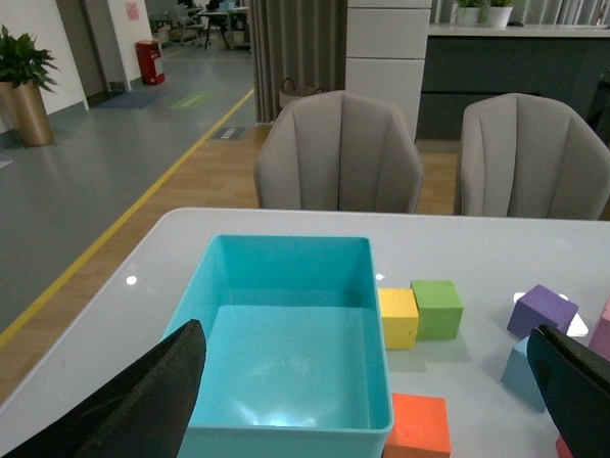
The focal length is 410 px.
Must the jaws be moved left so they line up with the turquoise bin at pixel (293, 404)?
Yep.
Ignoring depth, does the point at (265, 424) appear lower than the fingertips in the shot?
Yep.
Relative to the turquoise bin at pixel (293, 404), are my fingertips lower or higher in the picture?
Higher.
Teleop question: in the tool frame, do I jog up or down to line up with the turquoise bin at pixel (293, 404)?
Down.
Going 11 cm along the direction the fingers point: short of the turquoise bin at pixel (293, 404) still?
Yep.
